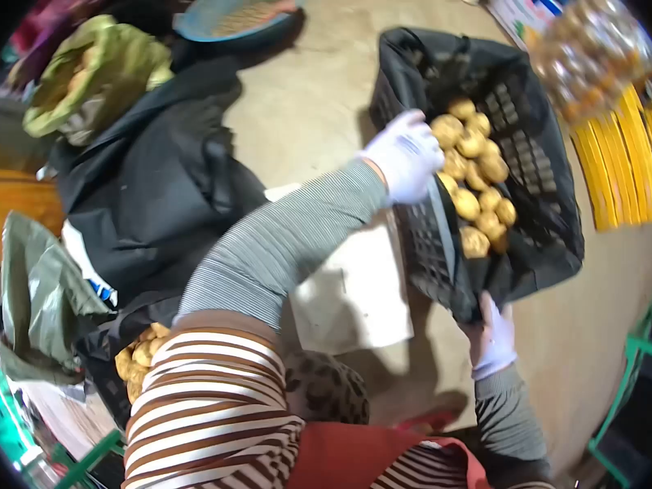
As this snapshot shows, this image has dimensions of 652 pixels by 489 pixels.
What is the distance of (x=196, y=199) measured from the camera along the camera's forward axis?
0.405m

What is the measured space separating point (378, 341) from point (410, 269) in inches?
8.51

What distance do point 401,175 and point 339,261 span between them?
35.5 cm

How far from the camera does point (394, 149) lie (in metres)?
0.283

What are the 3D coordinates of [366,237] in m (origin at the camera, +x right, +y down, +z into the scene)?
(0.098, -0.018, 0.603)

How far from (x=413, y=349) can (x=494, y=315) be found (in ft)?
1.301

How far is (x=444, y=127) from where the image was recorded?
1.676 ft

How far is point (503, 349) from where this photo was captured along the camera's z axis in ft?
0.815

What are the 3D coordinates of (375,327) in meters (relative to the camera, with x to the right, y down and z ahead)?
(0.129, 0.218, 0.625)

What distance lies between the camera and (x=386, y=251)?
0.604 meters

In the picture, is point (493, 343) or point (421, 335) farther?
point (421, 335)

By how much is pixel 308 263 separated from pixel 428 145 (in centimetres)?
21.5

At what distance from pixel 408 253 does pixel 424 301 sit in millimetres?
142

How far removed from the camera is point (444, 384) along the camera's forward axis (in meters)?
0.632

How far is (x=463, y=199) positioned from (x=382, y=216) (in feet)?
0.673

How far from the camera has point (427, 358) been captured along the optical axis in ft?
2.043

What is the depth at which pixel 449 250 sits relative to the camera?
0.327 m

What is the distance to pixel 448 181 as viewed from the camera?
0.527 metres

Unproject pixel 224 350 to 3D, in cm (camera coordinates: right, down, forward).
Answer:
(-8.1, 8.3, 17.4)
